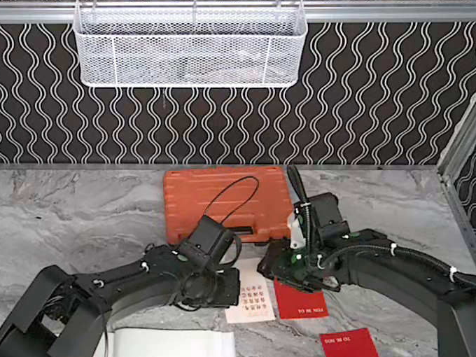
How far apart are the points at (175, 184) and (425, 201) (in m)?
0.569
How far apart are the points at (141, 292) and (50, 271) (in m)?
0.116
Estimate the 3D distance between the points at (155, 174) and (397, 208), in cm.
54.9
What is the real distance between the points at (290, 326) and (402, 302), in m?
0.375
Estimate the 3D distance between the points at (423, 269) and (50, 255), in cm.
72.4
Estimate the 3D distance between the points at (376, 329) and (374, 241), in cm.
33.0
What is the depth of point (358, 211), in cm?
116.5
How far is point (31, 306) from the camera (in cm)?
56.5
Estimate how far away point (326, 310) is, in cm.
99.8
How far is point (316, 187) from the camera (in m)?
1.202
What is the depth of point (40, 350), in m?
0.544
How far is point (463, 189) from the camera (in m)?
1.247
